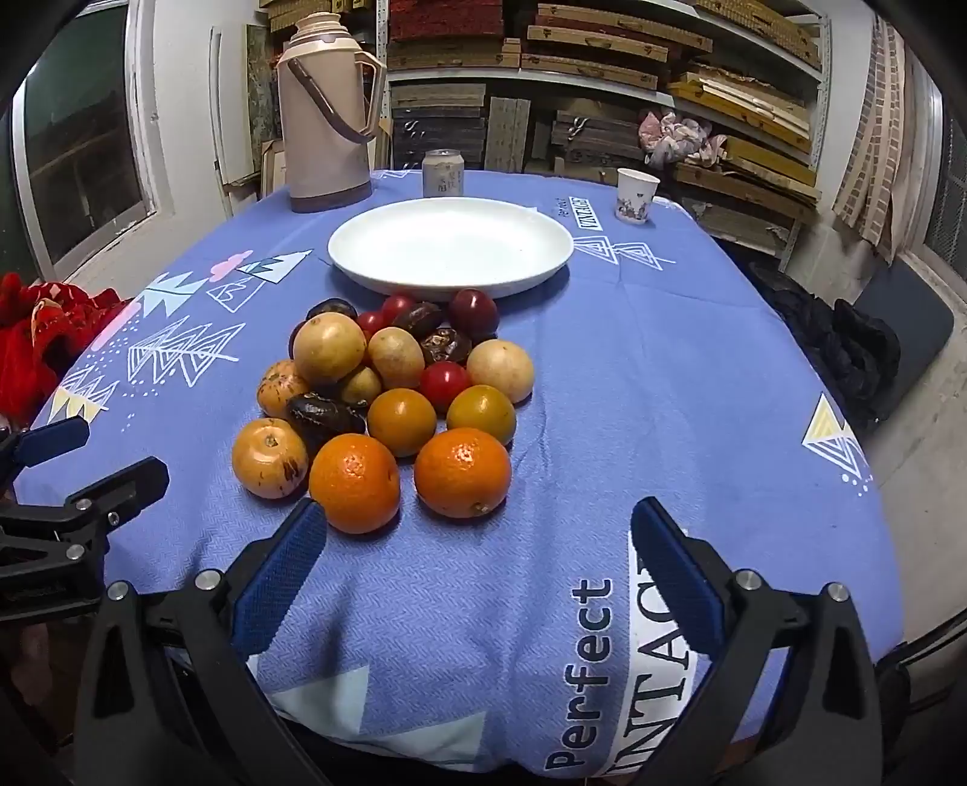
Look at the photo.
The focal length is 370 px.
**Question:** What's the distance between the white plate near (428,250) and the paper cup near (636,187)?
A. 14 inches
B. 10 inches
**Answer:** A. 14 inches

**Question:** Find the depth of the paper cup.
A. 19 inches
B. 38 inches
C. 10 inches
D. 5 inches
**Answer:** A. 19 inches

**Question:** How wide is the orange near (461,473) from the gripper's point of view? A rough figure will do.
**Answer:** 2 inches

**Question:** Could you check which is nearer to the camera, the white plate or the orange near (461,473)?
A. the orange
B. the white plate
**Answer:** A. the orange

